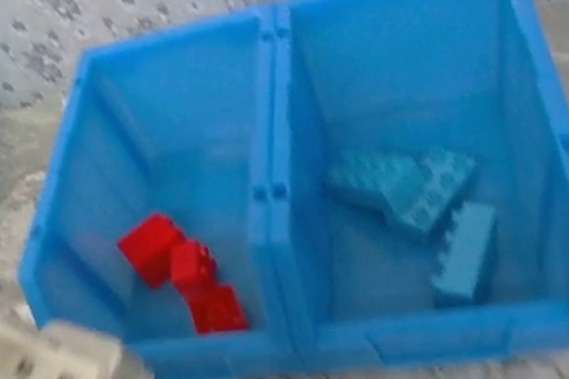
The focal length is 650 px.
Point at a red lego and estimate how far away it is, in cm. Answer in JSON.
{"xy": [215, 308], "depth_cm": 42.1}
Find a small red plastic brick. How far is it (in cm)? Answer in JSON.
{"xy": [152, 239], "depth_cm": 46.2}
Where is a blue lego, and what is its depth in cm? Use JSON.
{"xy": [469, 261], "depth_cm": 37.0}
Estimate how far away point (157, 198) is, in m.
0.53
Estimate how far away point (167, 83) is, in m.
0.49
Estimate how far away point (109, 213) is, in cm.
47.1
